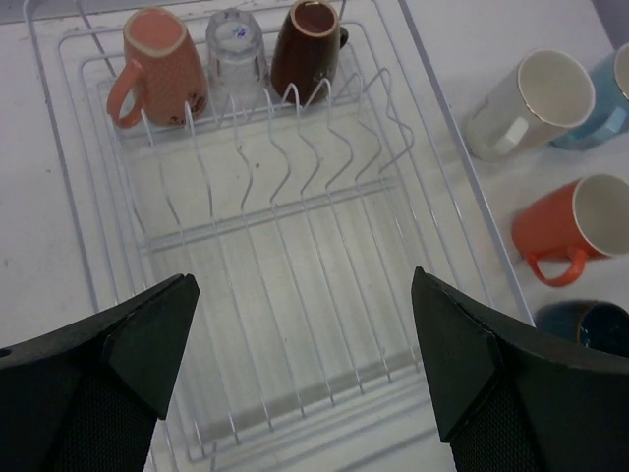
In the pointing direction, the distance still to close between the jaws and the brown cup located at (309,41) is 0.269 metres.
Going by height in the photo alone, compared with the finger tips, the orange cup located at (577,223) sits higher.
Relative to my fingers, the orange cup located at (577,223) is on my right.
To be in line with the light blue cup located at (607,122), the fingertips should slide 0.305 metres to the right.
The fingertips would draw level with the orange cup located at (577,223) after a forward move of 0.159 metres.
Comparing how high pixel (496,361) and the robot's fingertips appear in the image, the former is lower.
